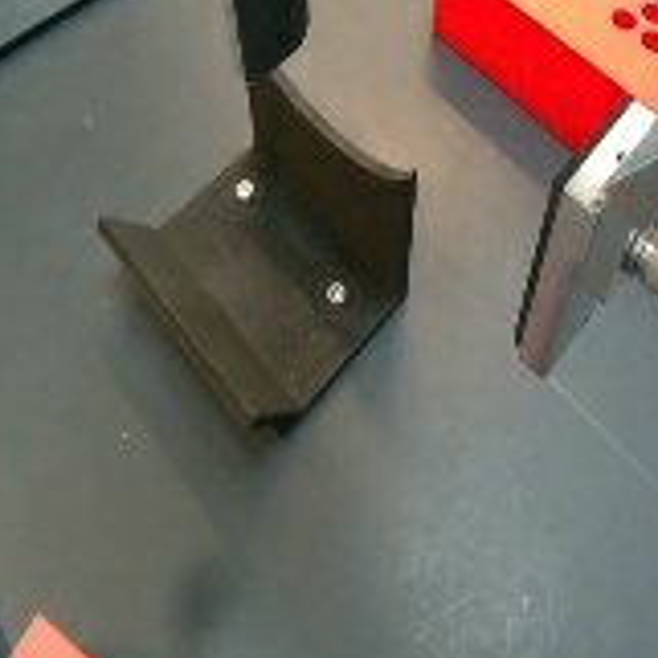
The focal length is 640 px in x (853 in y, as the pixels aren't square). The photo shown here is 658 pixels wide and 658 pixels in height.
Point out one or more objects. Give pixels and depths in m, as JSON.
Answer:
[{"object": "dark fixture", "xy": [271, 271], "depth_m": 0.344}]

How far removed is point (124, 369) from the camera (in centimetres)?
33.2

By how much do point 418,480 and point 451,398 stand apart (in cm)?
3.7

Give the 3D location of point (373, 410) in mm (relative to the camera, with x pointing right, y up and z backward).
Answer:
(23, -30, -317)

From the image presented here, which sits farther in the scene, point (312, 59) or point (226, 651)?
point (312, 59)

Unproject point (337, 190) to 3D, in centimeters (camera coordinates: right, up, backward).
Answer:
(0.5, 5.5, -33.2)

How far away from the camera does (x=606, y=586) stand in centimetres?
27.8

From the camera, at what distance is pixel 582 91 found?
35.5cm

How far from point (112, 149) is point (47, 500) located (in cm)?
16.9

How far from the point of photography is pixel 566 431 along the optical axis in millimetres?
308

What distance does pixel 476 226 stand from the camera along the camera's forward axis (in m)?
0.361

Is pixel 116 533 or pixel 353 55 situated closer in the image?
pixel 116 533

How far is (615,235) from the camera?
0.330 ft

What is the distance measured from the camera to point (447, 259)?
13.88 inches

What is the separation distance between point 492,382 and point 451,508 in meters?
0.056

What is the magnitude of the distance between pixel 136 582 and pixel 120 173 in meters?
0.187

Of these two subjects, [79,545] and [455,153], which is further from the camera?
[455,153]

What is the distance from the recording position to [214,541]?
0.294 meters
